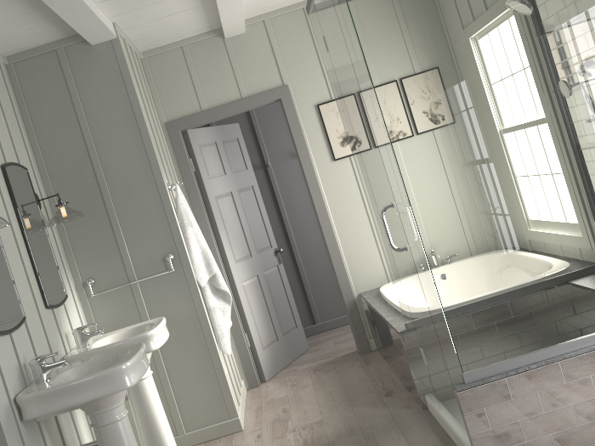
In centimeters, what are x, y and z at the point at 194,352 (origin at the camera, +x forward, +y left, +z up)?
(489, 68, -85)

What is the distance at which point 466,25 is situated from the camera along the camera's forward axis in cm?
304

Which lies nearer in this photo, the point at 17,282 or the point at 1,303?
the point at 1,303

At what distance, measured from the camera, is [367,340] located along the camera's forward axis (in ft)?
19.5

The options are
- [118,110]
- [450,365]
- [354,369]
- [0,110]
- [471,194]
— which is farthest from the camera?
[354,369]

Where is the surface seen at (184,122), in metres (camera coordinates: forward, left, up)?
(5.83, 0.89, 0.79)

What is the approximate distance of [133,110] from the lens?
4817 millimetres

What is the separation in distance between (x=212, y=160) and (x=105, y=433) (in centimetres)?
304

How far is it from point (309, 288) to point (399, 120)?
4.36m

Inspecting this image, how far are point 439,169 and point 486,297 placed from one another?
0.55m

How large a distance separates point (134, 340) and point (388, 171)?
68.2 inches

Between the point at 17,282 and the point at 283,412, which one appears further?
the point at 283,412

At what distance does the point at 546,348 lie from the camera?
10.1 ft

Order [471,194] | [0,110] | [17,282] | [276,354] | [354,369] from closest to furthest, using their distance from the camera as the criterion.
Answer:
[471,194] → [17,282] → [0,110] → [354,369] → [276,354]

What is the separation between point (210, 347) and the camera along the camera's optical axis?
489 cm

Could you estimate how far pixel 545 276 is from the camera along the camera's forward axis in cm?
309

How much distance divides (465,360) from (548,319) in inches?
14.6

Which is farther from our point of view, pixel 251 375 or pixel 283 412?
pixel 251 375

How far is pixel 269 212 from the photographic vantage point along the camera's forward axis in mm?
7217

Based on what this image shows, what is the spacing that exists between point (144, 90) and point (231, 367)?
2.10 m

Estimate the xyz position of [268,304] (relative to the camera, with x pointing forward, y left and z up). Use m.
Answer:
(6.29, 0.25, -0.68)

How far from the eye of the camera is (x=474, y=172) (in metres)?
3.06

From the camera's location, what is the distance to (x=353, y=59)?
328 cm
